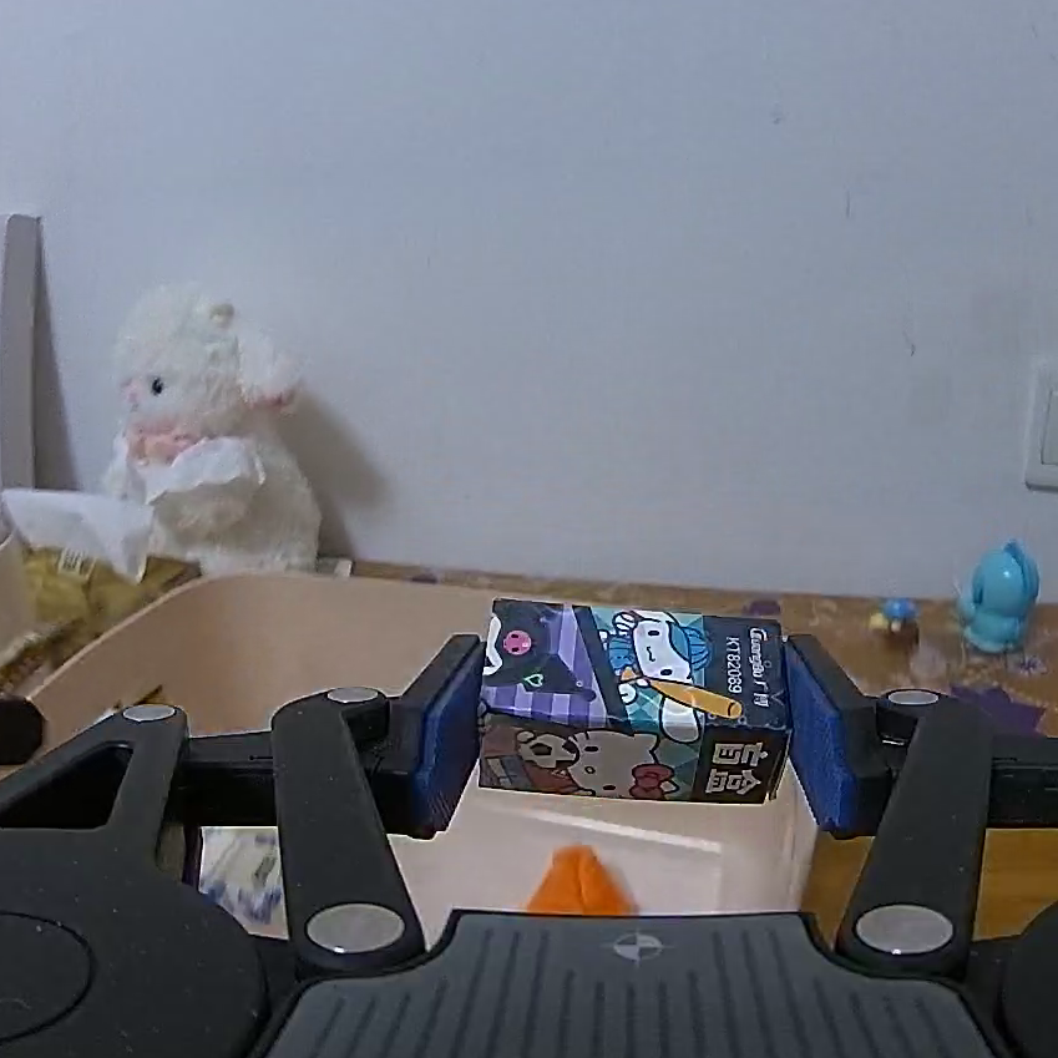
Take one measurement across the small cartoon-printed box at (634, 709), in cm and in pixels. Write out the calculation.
Actual size ≈ 2.8 cm
Edge pixels: (629, 797), (641, 608)
Size in pixels = sqrt((641 - 629)^2 + (797 - 608)^2) = 189 px
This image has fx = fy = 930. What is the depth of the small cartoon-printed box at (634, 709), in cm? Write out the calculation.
Distance from the camera = focal length * actual size / size in pixels = 930 * 2.8 / 189 = 13.8 cm
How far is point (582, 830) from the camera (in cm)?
41.4
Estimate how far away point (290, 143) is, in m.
0.609
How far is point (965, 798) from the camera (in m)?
0.075
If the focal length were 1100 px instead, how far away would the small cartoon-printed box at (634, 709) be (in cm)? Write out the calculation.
Distance from the camera = focal length * actual size / size in pixels = 1100 * 2.8 / 189 = 16.3 cm
